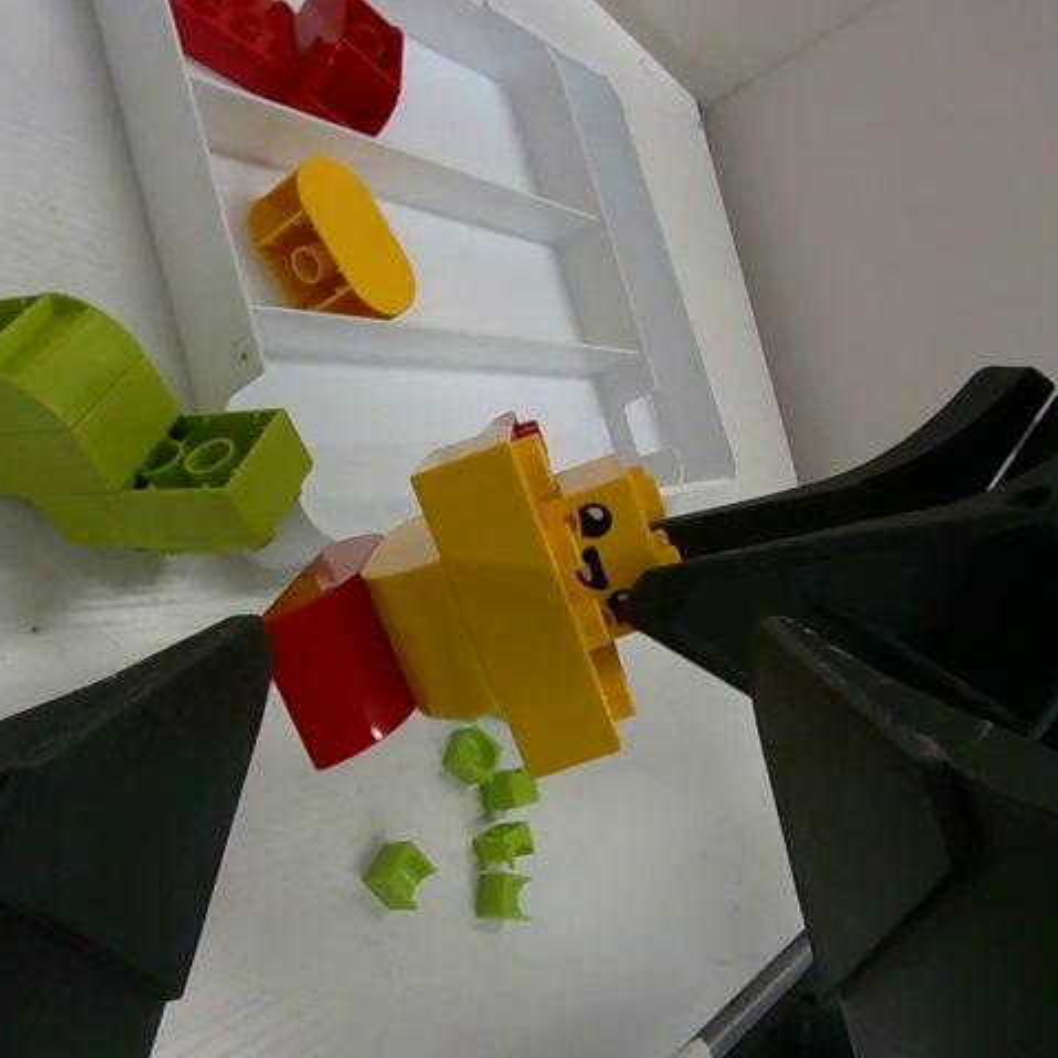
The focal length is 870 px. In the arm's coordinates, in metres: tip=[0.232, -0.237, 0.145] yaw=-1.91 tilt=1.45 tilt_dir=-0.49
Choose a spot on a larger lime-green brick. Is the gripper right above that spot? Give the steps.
Larger lime-green brick: pixel (25, 363)
Where the gripper would land: (404, 669)
Gap right in the image ≈ -0.062 m
Gap up in the image ≈ 0.069 m
Image right, in the arm's axes = (cos(yaw), sin(yaw)) = (cos(-1.91), sin(-1.91)) = (-0.333, -0.943)
Image up, in the arm's axes = (-sin(yaw), cos(yaw)) = (0.943, -0.333)
Move = gap right × image right + gap up × image up = -0.062 × (-0.333, -0.943) + 0.069 × (0.943, -0.333) = (0.086, 0.035) m
Goal = tip + move = (0.232, -0.237) + (0.086, 0.035) = (0.318, -0.202) m
Length of the move = √(0.086² + 0.035²) = 0.093 m
Lined up (within 0.02 m)? 0.093 ≥ 0.02, so no
